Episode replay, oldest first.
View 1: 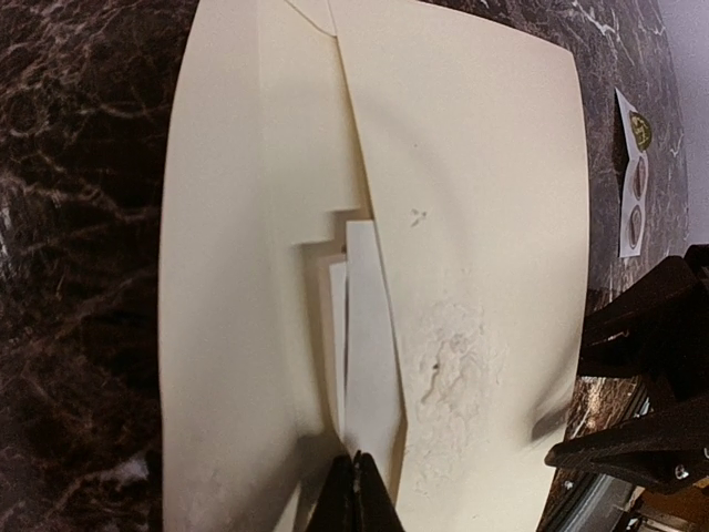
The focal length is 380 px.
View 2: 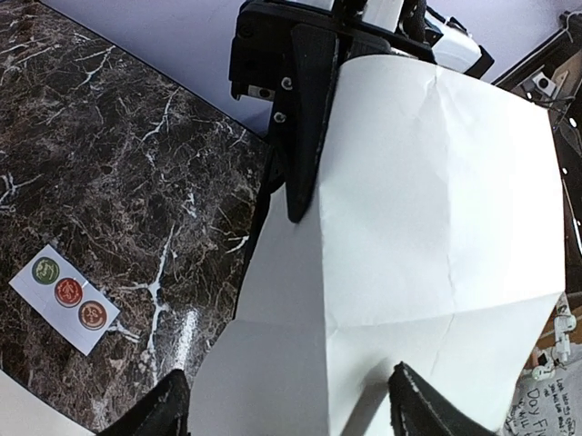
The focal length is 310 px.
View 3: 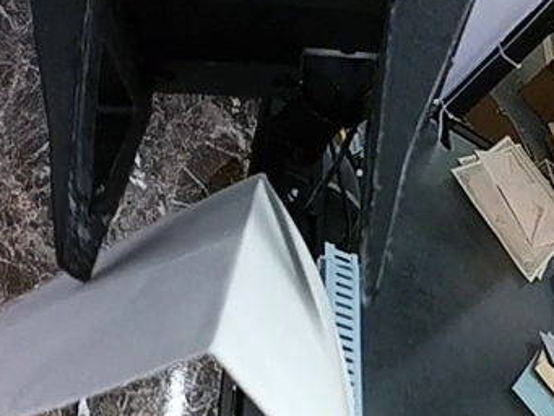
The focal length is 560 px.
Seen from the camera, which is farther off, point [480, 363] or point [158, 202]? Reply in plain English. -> Looks like point [480, 363].
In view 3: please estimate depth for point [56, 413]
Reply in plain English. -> It's roughly 13in from the lens.
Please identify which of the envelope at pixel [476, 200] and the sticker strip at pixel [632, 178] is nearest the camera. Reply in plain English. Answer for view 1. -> I'd say the envelope.
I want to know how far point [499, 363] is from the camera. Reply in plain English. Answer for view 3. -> It's about 22in away.
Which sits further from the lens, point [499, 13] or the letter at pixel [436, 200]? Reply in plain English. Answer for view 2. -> It's point [499, 13].
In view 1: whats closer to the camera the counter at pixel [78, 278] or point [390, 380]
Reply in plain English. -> The counter at pixel [78, 278], I think.
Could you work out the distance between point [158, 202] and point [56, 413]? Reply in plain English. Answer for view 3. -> Estimated: 8in.
